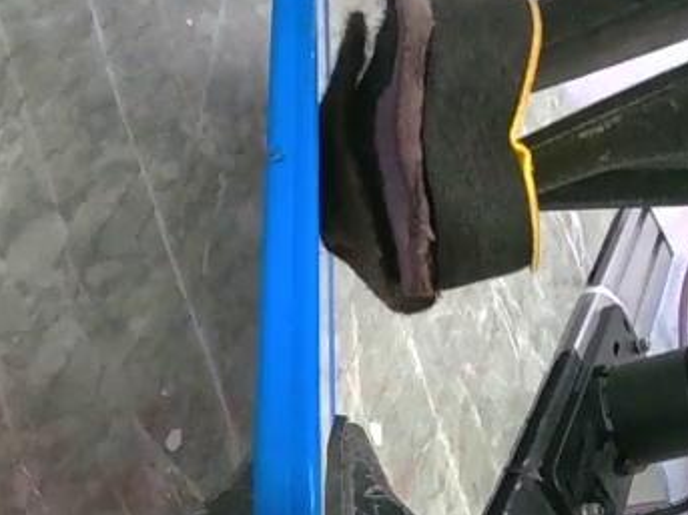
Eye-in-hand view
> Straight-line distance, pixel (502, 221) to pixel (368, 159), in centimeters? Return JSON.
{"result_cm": 1.7}
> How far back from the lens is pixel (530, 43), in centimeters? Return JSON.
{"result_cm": 10.0}
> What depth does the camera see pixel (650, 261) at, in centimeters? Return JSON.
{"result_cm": 71.7}
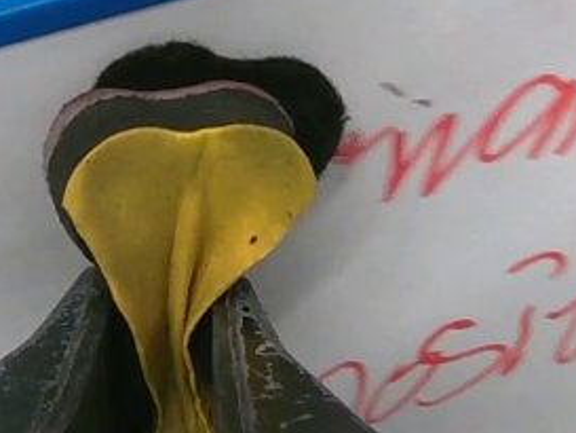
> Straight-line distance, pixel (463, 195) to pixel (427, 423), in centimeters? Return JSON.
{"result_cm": 6.4}
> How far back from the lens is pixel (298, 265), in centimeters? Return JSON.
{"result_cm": 16.4}
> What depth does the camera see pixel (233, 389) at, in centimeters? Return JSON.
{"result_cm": 9.6}
